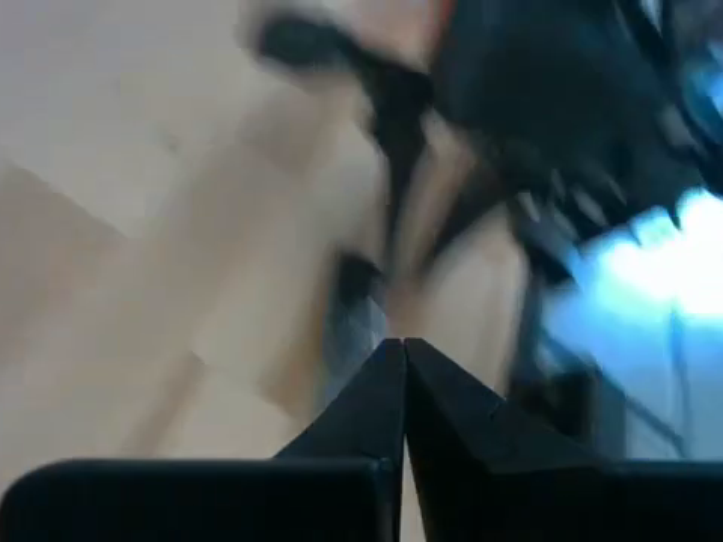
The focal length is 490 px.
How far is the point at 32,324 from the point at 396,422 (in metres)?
0.145

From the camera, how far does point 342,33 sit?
0.608 ft

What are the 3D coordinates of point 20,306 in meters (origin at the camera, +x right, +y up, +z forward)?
(-0.112, -0.012, 0.159)

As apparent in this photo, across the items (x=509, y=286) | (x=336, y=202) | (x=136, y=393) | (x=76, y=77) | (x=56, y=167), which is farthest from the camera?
(x=509, y=286)

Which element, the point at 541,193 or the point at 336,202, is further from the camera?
the point at 336,202

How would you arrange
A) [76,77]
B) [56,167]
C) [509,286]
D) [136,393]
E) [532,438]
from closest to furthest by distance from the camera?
[532,438], [136,393], [56,167], [76,77], [509,286]

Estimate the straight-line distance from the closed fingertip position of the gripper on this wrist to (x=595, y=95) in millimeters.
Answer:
92

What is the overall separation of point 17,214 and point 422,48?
29.4cm

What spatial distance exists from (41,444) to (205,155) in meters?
0.132

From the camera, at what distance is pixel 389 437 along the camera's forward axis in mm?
63

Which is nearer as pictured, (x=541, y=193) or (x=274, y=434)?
(x=274, y=434)

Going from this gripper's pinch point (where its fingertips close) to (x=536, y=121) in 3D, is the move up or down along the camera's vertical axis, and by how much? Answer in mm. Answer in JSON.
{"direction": "up", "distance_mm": 63}

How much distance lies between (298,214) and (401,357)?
15.3cm

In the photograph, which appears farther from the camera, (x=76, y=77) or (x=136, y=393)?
(x=76, y=77)

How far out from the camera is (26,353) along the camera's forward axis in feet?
0.507

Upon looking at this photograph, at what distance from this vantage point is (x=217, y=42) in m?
0.258

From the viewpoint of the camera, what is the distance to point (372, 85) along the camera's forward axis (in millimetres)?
194

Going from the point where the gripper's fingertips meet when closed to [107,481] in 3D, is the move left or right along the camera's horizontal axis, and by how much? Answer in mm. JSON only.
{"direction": "left", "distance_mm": 29}

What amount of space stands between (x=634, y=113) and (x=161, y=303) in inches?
6.71

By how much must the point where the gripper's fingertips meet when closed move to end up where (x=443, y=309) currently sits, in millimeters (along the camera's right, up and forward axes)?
(32, 0, 146)

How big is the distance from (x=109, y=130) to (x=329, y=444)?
0.193m

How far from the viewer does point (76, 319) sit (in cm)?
16.6

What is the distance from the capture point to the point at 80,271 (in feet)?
0.569

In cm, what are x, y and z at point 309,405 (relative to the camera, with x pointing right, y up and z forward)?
(-2.1, -5.4, 19.5)

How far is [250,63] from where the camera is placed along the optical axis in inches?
10.38

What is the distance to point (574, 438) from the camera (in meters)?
0.200

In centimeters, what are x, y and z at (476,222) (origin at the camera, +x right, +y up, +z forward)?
(5.0, 2.1, 21.3)
